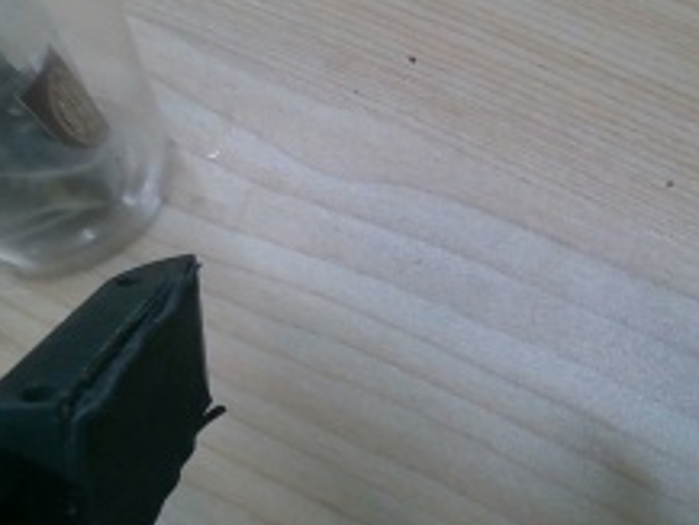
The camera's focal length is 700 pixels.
Estimate how far from the lens the spot at pixel (291, 520) is. Answer in centimetres. No need to be exact. Just the number.
12
dist the spot at pixel (217, 372) to the spot at pixel (349, 78)? Answer in centimetres. No need to be exact. Just the number.
7
Depth estimate for the spot at pixel (249, 143), please. Answer in centimetres. No need to be exact. Just the number.
16
